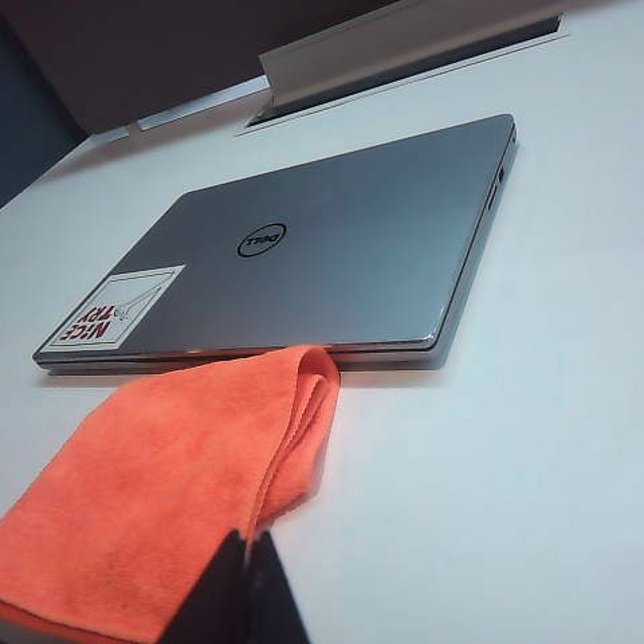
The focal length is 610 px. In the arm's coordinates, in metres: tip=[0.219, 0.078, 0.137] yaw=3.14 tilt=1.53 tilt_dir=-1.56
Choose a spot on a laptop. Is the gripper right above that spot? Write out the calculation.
Laptop: pixel (328, 256)
Where the gripper would land: below the image
Error right in the image: about -0.023 m
Error up in the image: about 0.279 m
Image right, in the arm's axes = (cos(yaw), sin(yaw)) = (cos(3.14), sin(3.14)) = (-1.000, 0.002)
Image up, in the arm's axes = (-sin(yaw), cos(yaw)) = (-0.002, -1.000)
Move = error right * image right + error up * image up = -0.023 * (-1.000, 0.002) + 0.279 * (-0.002, -1.000) = (0.022, -0.279) m
New position = tip + move = (0.219, 0.078) + (0.022, -0.279) = (0.241, -0.201) m
Distance to move = sqrt(0.022^2 + (-0.279)^2) = 0.280 m
Lined up (within 0.02 m)? 0.280 >= 0.02, so no
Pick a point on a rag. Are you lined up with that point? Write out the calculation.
Rag: pixel (167, 483)
Where the gripper would land: below the image
Error right in the image: about -0.113 m
Error up in the image: about 0.139 m
Image right, in the arm's axes = (cos(yaw), sin(yaw)) = (cos(3.14), sin(3.14)) = (-1.000, 0.002)
Image up, in the arm's axes = (-sin(yaw), cos(yaw)) = (-0.002, -1.000)
Move = error right * image right + error up * image up = -0.113 * (-1.000, 0.002) + 0.139 * (-0.002, -1.000) = (0.113, -0.139) m
New position = tip + move = (0.219, 0.078) + (0.113, -0.139) = (0.332, -0.061) m
Distance to move = sqrt(0.113^2 + (-0.139)^2) = 0.179 m
Lined up (within 0.02 m)? 0.179 >= 0.02, so no
